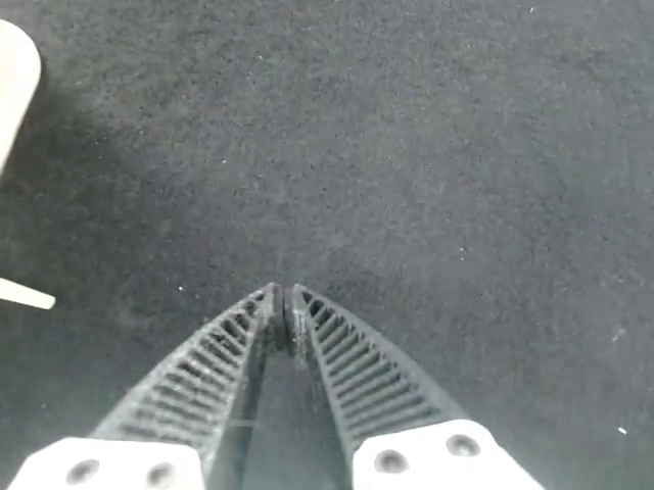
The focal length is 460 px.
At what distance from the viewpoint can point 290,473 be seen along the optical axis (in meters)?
0.136

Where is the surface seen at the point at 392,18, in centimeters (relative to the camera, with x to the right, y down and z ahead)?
(2.8, -8.7, 18.5)

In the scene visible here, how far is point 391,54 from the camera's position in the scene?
18.1 cm

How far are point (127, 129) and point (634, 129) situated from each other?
0.195 m

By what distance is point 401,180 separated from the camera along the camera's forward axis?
168 mm

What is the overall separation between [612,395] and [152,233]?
165 mm

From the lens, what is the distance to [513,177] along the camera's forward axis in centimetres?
17.5

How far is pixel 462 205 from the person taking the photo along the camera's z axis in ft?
0.555

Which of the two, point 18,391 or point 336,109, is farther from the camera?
point 336,109

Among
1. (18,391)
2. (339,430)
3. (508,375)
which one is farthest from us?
(508,375)

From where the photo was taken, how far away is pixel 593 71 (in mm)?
193

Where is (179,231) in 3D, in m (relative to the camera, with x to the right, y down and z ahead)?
(-0.047, -0.002, 0.152)

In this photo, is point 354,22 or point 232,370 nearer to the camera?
point 232,370

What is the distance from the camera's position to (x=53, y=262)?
0.474 feet

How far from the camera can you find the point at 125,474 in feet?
0.234

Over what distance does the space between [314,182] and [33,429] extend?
0.372 feet

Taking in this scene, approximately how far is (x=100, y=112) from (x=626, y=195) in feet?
0.643

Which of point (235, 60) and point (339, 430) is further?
point (235, 60)

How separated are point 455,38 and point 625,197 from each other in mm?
91

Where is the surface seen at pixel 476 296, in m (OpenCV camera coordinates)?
(0.054, 0.020, 0.162)

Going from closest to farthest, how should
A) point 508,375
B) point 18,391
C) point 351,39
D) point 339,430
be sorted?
point 339,430 → point 18,391 → point 508,375 → point 351,39

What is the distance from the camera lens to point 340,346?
10.5 cm

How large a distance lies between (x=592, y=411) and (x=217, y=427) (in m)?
0.135
